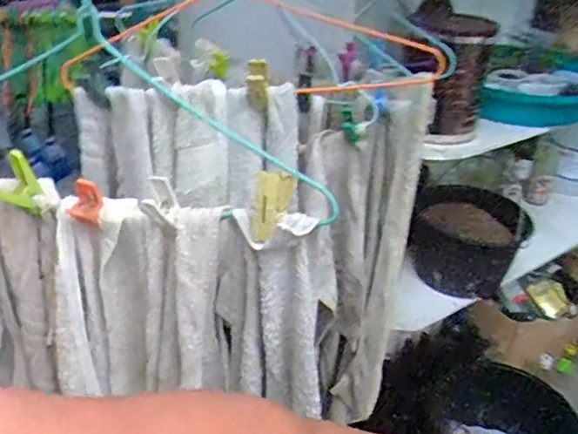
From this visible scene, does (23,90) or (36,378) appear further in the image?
(23,90)

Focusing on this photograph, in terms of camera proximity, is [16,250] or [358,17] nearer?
[16,250]

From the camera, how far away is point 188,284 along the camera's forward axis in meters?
0.54

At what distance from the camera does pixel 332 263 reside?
0.83m

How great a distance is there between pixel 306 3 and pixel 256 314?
24.42 inches

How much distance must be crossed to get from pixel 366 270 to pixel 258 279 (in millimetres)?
369

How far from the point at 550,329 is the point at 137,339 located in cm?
169.7

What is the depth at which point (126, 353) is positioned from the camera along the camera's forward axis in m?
0.63

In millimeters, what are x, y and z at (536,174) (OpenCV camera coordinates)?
(724, -123, 1705)

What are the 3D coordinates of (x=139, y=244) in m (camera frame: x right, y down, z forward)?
(-0.141, 0.026, 0.553)

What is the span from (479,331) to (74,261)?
1.58 metres

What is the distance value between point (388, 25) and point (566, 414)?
1254mm

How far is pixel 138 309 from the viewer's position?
0.60m

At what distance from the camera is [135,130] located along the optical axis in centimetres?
68.2

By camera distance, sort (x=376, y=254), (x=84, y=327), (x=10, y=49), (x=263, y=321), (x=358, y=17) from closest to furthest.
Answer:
(x=263, y=321), (x=84, y=327), (x=376, y=254), (x=358, y=17), (x=10, y=49)

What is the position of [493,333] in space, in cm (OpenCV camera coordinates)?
(66.6, 37.9, 190.4)

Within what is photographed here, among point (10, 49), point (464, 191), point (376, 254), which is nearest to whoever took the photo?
point (376, 254)

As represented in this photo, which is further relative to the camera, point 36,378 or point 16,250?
point 36,378

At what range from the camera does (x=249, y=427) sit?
1.012 ft

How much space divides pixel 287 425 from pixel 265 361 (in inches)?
9.56

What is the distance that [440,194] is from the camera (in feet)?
4.58

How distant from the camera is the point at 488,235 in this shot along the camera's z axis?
1.43 meters

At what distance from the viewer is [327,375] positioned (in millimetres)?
1034
